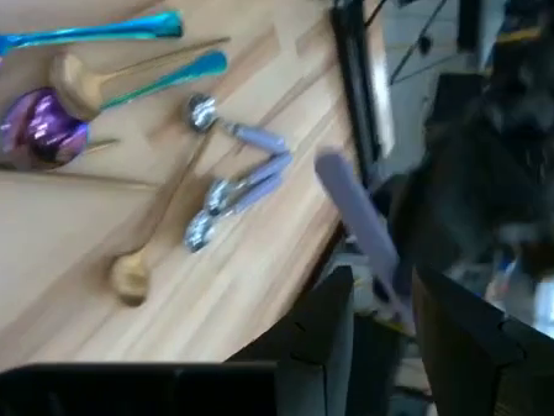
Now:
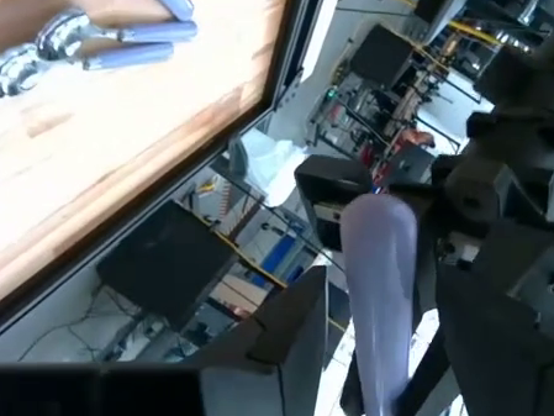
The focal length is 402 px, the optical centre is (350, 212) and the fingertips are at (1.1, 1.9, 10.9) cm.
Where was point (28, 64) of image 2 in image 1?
[204, 224]
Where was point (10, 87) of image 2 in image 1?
[200, 242]
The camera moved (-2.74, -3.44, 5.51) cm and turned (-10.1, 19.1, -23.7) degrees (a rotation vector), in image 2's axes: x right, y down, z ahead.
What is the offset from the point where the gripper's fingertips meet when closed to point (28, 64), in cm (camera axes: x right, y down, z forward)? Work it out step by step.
Same point in image 1: (204, 224)
Lens distortion: small, but the point shifts too little to triangulate reliably
Depth by eye ~ 22.8 cm
Right of the camera ~ -18.4 cm
Down from the camera ~ -8.5 cm
From the fingertips = (right, down, depth) - fingertips = (-18.4, -8.5, 22.8) - (1.1, 1.9, 10.9) = (-19.5, -10.4, 11.9) cm
Would closing now pinch that exact spot? no
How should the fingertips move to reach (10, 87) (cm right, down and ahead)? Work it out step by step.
Same point in image 1: (200, 242)
Lens distortion: small, but the point shifts too little to triangulate reliably
Depth by eye ~ 22.5 cm
Right of the camera ~ -19.2 cm
Down from the camera ~ -7.1 cm
From the fingertips = (right, down, depth) - fingertips = (-19.2, -7.1, 22.5) - (1.1, 1.9, 10.9) = (-20.3, -9.0, 11.6) cm
Would closing now pinch that exact spot? no
